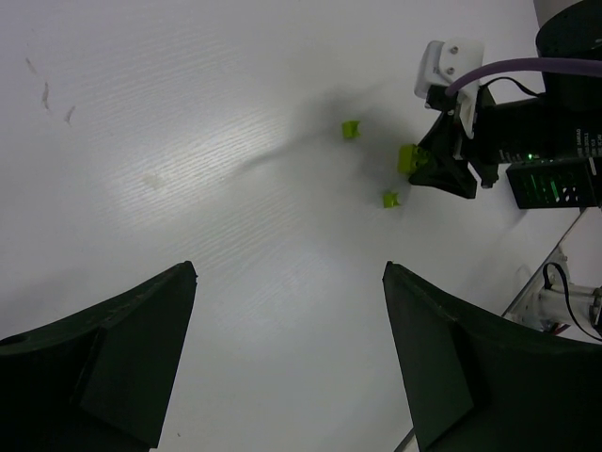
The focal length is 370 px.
Camera distance of the tiny yellow-green lego at 350,126? 39.0cm
Whether the tiny yellow-green lego at 350,126 is to the gripper's right. yep
